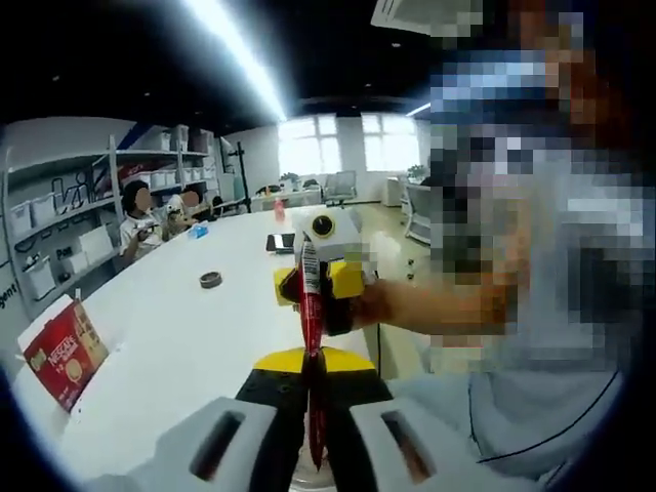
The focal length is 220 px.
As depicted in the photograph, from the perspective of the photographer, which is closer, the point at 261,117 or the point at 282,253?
the point at 282,253

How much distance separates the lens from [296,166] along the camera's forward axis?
4.660 metres

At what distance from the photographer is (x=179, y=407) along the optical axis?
22.9 centimetres

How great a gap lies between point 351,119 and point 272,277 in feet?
15.820

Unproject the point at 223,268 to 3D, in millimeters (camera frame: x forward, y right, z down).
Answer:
(780, -372, 76)

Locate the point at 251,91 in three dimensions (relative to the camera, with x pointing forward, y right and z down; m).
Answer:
(2.914, -1.195, -2.729)

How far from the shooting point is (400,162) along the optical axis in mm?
4524

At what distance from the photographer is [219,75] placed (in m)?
2.071

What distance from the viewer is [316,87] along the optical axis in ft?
10.269

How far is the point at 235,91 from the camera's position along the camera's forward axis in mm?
2744

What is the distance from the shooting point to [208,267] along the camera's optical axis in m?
0.798

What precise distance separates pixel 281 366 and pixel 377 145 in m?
5.187

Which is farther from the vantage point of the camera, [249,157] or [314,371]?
[249,157]

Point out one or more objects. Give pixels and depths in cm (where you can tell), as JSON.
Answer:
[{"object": "red Nescafe box", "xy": [63, 354]}, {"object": "white table", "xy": [174, 338], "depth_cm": 39.9}, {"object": "red bottle", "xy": [278, 208], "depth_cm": 144.5}, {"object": "small black ring", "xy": [210, 279]}, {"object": "phone", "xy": [281, 244], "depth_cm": 86.1}, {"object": "thin red coffee stick pouch", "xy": [311, 338], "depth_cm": 11.2}]

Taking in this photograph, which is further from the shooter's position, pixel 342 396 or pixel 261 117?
pixel 261 117

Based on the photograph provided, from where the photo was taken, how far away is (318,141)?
4.496 meters

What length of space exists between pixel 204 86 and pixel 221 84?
0.282m

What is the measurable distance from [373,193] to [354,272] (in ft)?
16.600
